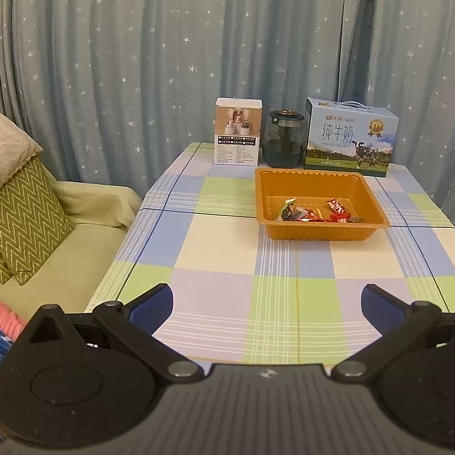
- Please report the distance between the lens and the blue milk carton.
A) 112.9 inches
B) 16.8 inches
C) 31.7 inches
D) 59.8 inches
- C) 31.7 inches
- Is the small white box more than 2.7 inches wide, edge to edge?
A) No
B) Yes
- B) Yes
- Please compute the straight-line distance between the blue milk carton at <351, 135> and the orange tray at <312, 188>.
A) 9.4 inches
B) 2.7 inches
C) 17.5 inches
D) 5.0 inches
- A) 9.4 inches
